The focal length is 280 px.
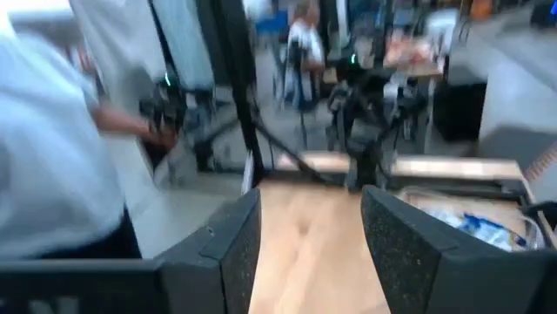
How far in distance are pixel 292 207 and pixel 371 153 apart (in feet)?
0.90

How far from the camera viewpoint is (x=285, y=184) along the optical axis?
0.95 meters

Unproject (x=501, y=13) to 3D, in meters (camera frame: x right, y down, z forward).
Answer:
(3.444, -2.226, 4.315)

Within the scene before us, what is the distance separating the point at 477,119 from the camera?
7.869 feet

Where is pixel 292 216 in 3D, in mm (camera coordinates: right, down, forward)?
(40, 167, 802)

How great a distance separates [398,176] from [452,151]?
1802 millimetres

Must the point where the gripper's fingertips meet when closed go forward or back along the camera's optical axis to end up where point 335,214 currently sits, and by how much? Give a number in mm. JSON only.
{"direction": "forward", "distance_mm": 676}

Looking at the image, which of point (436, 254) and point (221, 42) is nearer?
point (436, 254)

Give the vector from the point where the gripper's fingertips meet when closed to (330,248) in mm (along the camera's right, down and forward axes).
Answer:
(114, 199, 573)

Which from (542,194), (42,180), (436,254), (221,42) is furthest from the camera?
(542,194)

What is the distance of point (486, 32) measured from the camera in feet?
14.82

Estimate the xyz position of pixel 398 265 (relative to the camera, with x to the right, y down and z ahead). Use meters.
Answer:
(0.035, 0.031, 0.081)

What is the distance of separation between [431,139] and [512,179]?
6.316 feet

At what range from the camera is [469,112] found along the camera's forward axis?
238.1 cm

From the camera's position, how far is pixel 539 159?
2044mm

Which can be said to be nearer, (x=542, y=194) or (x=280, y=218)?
(x=280, y=218)

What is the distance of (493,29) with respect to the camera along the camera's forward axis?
14.534ft

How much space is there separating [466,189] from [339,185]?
1.124 feet

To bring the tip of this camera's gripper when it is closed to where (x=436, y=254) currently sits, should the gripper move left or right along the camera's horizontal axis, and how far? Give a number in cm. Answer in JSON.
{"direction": "right", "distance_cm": 2.5}

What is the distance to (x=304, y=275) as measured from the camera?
24.64 inches

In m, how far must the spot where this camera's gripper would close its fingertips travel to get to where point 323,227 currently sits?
0.67

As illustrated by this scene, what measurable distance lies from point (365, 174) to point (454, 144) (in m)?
2.03

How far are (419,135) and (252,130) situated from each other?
5.413ft

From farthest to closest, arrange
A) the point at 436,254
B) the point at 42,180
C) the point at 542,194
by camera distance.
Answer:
the point at 542,194, the point at 42,180, the point at 436,254

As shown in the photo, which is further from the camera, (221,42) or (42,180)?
(221,42)

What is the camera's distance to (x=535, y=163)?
2014 millimetres

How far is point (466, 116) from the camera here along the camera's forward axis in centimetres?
239.7
